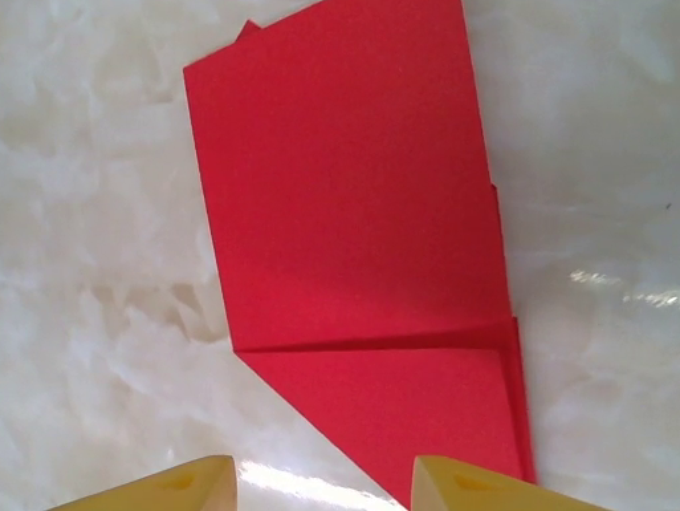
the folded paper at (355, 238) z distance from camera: 162 mm
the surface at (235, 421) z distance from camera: 179 mm
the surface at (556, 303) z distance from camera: 148 mm
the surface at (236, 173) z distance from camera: 175 mm
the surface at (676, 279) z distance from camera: 139 mm
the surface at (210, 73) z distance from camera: 176 mm
